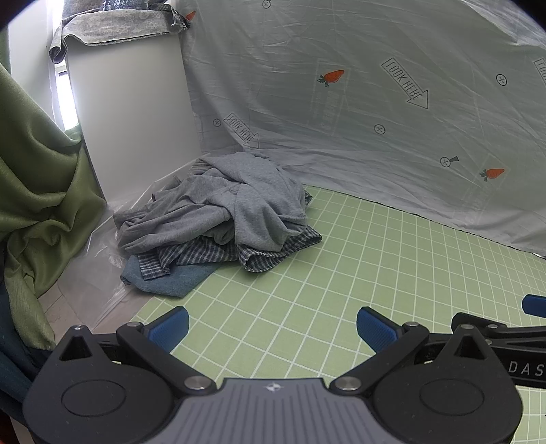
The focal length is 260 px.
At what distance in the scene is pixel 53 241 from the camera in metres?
0.42

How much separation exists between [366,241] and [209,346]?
36.0 centimetres

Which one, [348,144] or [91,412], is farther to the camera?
[348,144]

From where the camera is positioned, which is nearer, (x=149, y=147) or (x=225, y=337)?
(x=225, y=337)

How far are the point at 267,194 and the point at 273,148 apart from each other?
0.35 meters

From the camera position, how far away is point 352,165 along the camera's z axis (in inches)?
25.40

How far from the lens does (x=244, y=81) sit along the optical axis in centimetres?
60.0

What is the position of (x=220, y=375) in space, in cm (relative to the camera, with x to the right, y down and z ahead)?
(-6.6, 16.0, 29.5)

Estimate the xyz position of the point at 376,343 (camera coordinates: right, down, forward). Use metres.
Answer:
(0.051, 0.046, 0.113)

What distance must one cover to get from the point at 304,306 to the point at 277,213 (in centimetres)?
16.5

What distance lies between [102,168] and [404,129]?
747mm

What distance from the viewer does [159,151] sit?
646 mm

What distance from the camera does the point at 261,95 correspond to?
0.62 m

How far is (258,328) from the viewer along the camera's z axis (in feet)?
1.16

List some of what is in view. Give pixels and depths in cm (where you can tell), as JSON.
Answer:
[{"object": "green grid mat", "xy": [341, 273], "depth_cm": 43.2}, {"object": "green curtain", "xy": [37, 178]}, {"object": "checked shirt", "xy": [273, 253], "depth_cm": 44.1}, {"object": "white cabinet", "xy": [136, 113], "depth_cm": 53.7}]

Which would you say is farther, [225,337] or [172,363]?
[225,337]

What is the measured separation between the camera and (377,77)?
1.484 feet

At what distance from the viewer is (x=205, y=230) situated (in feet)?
1.35
